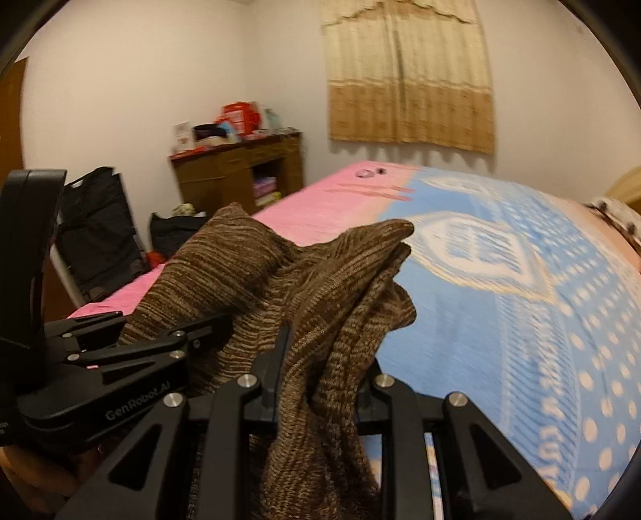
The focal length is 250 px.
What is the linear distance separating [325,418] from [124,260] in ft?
5.570

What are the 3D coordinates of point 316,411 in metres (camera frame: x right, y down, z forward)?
(0.001, 0.049, 0.077)

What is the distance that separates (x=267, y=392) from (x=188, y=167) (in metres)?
1.951

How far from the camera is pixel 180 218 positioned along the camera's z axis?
5.195 ft

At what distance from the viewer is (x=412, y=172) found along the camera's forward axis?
103.5 cm

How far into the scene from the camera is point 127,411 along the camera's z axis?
0.061 m

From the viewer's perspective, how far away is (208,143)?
5.040 ft

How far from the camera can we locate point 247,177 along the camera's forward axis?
67.43 inches

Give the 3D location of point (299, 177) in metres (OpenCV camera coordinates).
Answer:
(-0.137, -0.970, 2.343)

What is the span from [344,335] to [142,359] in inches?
3.52

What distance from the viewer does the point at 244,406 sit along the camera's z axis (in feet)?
0.215

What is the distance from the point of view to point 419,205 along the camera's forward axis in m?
0.615

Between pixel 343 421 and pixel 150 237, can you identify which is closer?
pixel 343 421

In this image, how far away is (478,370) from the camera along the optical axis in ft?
0.658

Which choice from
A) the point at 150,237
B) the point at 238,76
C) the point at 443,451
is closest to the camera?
the point at 443,451

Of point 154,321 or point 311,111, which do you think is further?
point 311,111

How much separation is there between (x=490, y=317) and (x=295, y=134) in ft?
7.705

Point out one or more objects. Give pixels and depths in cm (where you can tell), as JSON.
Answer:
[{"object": "beige curtain", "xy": [408, 71]}, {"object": "brown wooden cabinet", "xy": [236, 171], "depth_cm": 161.1}]
